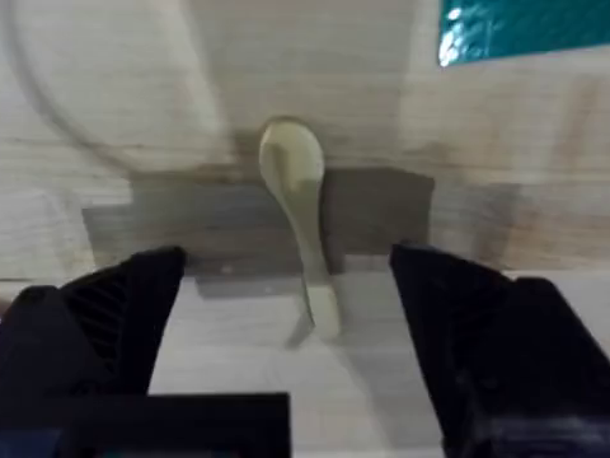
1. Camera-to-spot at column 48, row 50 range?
15.3 cm
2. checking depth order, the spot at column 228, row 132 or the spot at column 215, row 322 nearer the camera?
the spot at column 228, row 132
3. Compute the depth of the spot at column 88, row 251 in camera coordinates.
19.6 cm
